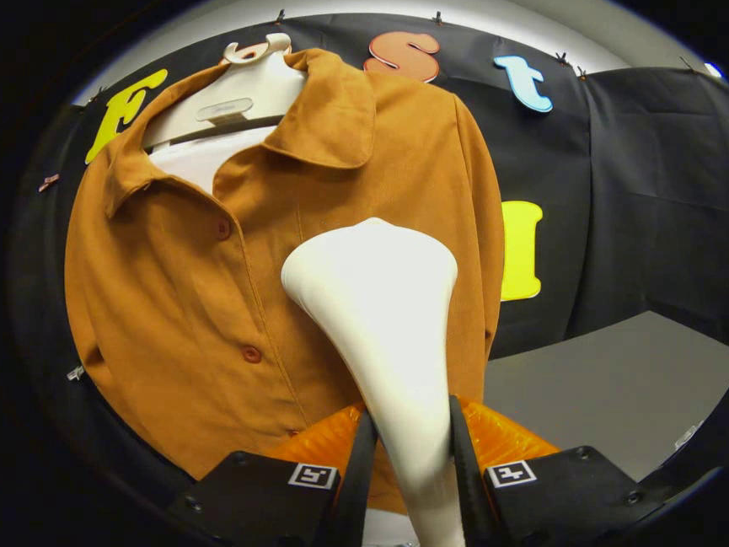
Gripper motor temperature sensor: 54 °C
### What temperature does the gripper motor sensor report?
54 °C

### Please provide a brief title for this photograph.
Collared Garment Before a Gripper

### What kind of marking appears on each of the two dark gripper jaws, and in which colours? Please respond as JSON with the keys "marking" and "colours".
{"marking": "square fiducial-style marker", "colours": ["black", "white"]}

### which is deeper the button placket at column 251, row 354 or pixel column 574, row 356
Pixel column 574, row 356

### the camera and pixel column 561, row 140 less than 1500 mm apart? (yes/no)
Yes

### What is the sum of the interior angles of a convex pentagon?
The interior angles of a convex pentagon sum to 540 degrees.

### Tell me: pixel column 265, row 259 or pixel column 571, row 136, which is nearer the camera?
Pixel column 265, row 259

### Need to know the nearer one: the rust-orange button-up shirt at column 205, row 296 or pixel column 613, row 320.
The rust-orange button-up shirt at column 205, row 296

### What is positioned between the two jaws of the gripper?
A smooth white object with a broad, rounded end is between the gripper's jaws.

